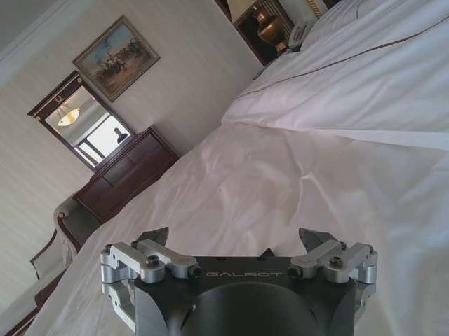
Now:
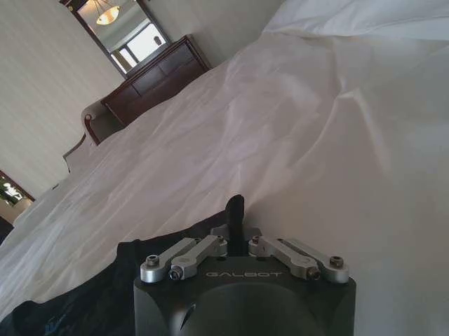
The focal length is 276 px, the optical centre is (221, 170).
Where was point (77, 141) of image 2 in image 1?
[46, 242]
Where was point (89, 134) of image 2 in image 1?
[63, 232]
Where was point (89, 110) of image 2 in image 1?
[61, 207]
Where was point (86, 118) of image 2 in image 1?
[59, 216]
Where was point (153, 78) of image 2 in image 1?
[124, 168]
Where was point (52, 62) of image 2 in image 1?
[19, 168]
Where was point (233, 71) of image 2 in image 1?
[212, 159]
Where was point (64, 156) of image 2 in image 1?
[32, 261]
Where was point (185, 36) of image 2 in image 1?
[149, 128]
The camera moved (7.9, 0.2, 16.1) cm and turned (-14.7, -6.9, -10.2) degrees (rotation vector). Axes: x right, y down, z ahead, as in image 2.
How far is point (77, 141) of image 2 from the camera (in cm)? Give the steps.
Match in image 1: (46, 242)
Lens distortion: small
Without the rotation = (46, 242) rotated by (14.7, 6.9, 10.2) degrees = (89, 141)
Shift in x = 89 - 77 = 12 px
Pixels from centre = 89 - 221 = -132 px
Depth = (focal length * move right - pixels from centre * move ahead) / shift = (276 * 7.9 - (-132) * 16.1) / 12 = (2180.4 - (-2125.2)) / 12 = 4305.6 / 12 = 358.8 cm
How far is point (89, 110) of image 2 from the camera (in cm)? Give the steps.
Match in image 1: (61, 207)
Lens distortion: small
Without the rotation = (61, 207) rotated by (14.7, 6.9, 10.2) degrees = (104, 111)
Shift in x = 104 - 89 = 15 px
Pixels from centre = 104 - 221 = -117 px
Depth = (focal length * move right - pixels from centre * move ahead) / shift = (276 * 7.9 - (-117) * 16.1) / 15 = (2180.4 - (-1883.7)) / 15 = 4064.1 / 15 = 270.9 cm
